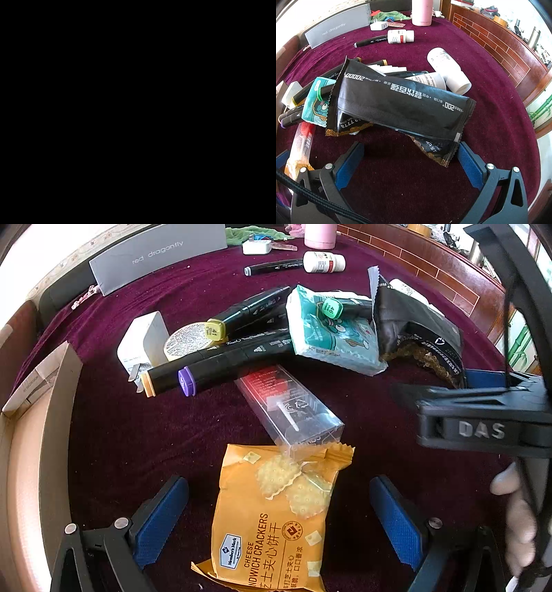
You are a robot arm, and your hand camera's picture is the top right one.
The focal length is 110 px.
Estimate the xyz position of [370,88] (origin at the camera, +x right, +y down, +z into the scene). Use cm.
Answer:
(-3.0, -1.6, 7.0)

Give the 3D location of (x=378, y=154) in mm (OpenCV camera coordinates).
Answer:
(-36, 43, 102)

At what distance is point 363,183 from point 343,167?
0.038 metres

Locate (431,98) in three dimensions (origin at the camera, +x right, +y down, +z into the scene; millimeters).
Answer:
(13, -10, 79)

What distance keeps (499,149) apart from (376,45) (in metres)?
0.301

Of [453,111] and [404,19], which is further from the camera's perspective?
[404,19]

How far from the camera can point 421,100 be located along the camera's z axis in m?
0.076

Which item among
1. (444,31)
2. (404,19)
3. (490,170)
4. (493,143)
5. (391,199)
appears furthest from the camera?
(404,19)

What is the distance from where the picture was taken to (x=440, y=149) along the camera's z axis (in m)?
0.089

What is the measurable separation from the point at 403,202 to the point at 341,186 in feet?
0.199

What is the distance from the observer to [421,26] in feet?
0.902

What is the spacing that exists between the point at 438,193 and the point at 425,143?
0.058 meters

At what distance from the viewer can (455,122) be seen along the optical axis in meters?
0.085

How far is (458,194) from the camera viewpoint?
82mm

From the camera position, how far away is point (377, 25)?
24.1cm

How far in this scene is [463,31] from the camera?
26.9 centimetres

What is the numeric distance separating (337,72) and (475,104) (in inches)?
8.72

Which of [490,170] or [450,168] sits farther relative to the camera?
[450,168]

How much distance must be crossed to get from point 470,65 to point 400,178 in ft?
0.710

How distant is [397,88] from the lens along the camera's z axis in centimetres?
7.4

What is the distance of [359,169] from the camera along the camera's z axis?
0.303 feet

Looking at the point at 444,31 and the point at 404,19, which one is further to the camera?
the point at 404,19

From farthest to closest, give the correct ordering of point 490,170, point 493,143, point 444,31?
1. point 444,31
2. point 493,143
3. point 490,170
